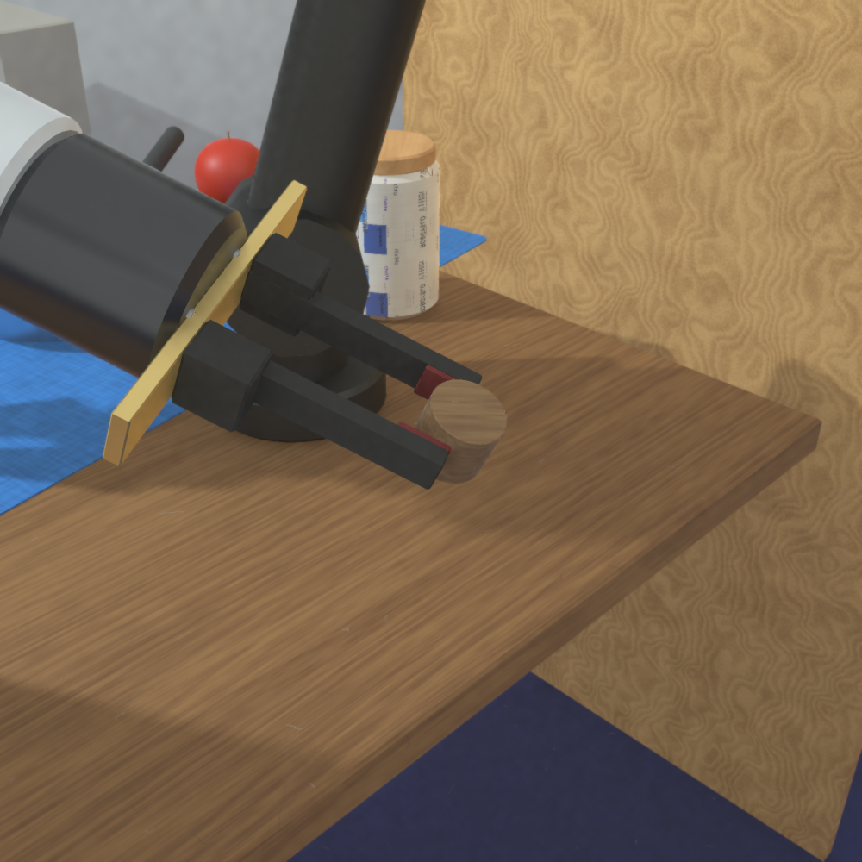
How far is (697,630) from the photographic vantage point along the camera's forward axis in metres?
1.405

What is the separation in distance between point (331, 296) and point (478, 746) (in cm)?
98.5

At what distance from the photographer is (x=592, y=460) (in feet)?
2.550

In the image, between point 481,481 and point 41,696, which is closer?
point 41,696

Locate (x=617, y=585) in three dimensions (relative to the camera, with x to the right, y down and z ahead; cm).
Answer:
(11.5, 9.5, 67.7)

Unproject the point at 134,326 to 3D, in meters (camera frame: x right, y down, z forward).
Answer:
(-0.090, -0.032, 0.334)

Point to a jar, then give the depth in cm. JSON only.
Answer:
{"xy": [402, 228], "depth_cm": 91.8}

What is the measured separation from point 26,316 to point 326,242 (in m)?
0.393

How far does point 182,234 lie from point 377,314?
2.055 ft

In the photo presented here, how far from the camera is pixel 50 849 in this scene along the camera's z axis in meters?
0.499

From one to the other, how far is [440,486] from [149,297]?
1.429ft

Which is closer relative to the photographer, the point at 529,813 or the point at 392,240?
the point at 392,240

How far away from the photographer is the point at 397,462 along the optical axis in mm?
350

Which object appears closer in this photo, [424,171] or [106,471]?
[106,471]

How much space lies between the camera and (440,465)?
344 mm

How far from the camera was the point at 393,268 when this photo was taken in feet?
3.067

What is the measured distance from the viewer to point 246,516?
71.8cm

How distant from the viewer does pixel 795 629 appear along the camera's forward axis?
4.237 ft
